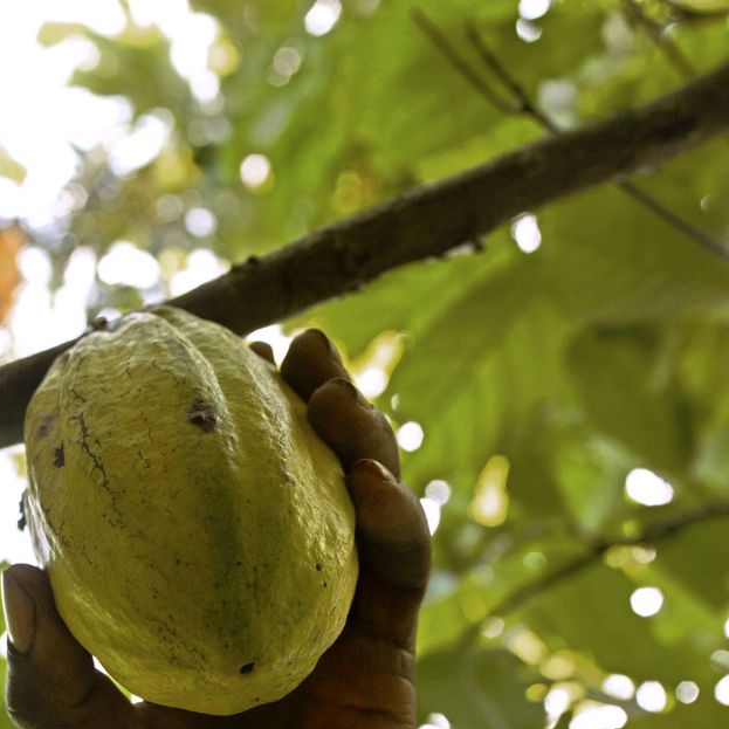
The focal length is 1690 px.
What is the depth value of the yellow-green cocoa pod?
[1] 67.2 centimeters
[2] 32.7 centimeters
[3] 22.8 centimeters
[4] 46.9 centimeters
4

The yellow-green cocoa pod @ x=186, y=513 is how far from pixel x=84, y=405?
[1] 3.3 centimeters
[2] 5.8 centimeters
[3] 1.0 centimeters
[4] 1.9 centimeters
2

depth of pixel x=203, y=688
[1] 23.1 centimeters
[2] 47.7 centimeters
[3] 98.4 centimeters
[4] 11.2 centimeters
2

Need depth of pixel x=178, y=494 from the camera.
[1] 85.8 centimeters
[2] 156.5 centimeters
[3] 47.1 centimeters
3

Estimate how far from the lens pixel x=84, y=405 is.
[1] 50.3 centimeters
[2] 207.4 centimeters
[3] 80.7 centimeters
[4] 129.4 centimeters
1

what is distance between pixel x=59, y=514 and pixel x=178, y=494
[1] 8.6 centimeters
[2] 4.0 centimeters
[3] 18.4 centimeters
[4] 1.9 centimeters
2

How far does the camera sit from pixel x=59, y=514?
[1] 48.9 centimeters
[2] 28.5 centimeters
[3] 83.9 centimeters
1

